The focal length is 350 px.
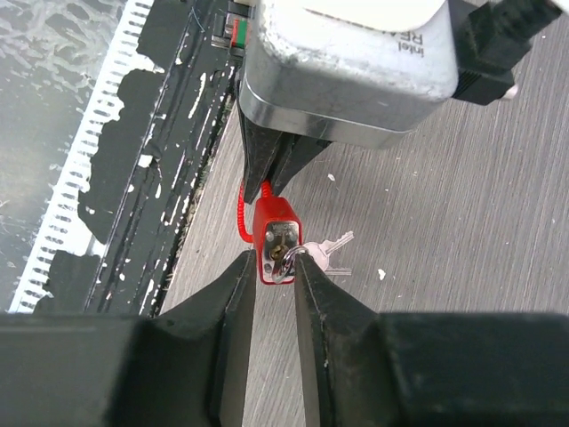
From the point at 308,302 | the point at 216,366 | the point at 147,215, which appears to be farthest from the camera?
the point at 147,215

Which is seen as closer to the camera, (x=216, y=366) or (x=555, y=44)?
(x=216, y=366)

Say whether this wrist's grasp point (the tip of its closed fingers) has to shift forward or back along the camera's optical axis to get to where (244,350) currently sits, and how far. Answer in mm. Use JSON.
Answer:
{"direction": "back", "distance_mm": 37}

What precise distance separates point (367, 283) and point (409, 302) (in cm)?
4.5

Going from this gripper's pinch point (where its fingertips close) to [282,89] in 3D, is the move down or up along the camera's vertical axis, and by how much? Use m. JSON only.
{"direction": "up", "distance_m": 0.043}

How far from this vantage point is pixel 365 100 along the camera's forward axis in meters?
0.070

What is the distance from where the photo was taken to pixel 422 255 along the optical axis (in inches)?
13.45

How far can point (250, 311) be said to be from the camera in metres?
0.129

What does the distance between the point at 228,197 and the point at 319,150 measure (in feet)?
0.596

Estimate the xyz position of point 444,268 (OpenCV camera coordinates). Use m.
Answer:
(0.161, 0.050, 0.341)

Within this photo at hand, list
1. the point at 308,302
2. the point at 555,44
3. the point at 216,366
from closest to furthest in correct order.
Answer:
the point at 216,366 < the point at 308,302 < the point at 555,44

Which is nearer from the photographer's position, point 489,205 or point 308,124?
point 308,124

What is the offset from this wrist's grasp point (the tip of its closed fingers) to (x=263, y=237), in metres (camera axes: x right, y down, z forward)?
(-0.005, -0.009, 0.003)

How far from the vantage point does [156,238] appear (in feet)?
1.104

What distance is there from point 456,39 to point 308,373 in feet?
0.283

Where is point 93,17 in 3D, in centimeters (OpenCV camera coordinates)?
(-19.1, -20.5, 35.4)

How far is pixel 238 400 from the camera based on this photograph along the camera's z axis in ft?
0.325

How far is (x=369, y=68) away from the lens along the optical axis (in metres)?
0.063

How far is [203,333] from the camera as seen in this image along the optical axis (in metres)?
0.063

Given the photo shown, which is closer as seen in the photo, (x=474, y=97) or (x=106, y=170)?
(x=474, y=97)

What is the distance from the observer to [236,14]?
117 millimetres

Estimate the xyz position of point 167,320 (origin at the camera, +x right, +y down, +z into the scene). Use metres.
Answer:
(-0.025, 0.023, 0.077)

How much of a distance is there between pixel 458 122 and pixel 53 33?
422 mm

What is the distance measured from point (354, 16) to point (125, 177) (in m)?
0.322

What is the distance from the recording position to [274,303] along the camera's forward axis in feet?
1.094

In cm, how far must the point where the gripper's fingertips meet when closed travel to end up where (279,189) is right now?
6.9

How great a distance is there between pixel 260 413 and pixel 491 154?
1.119 feet
